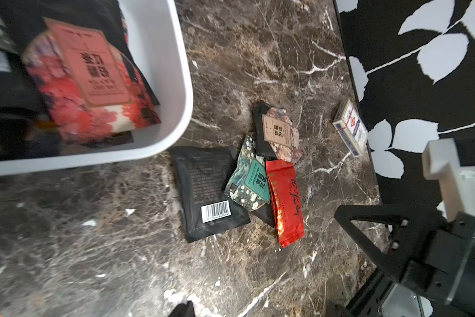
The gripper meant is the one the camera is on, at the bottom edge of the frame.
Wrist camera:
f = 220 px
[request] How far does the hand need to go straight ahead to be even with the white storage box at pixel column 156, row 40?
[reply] That'd be 6.2 inches.
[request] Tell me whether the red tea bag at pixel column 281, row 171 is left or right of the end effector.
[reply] Right for the red tea bag at pixel column 281, row 171.
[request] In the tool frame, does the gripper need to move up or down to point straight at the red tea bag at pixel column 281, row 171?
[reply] Move down.
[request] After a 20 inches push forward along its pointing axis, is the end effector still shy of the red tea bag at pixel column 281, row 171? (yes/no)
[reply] no
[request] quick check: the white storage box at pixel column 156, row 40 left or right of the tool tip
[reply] left
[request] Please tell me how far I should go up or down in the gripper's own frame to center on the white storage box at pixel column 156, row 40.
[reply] Shift 4.2 inches up.
